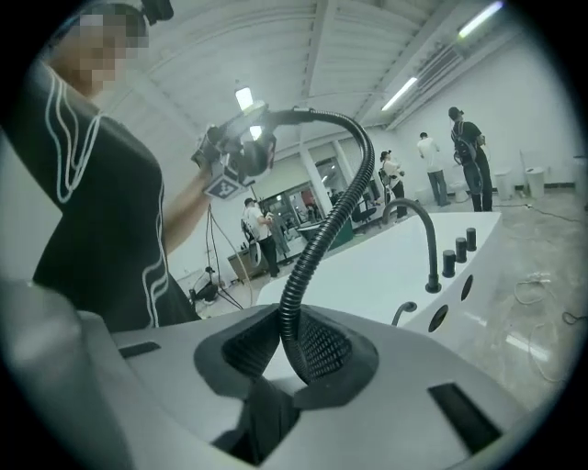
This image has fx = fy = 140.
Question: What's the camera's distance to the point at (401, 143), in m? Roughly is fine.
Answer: 3.08

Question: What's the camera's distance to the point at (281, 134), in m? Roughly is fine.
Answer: 2.63

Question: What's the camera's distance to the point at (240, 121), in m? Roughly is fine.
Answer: 0.18

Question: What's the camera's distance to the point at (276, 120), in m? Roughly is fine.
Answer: 0.19

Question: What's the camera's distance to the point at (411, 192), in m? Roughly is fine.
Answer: 3.54

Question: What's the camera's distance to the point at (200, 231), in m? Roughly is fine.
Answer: 3.11

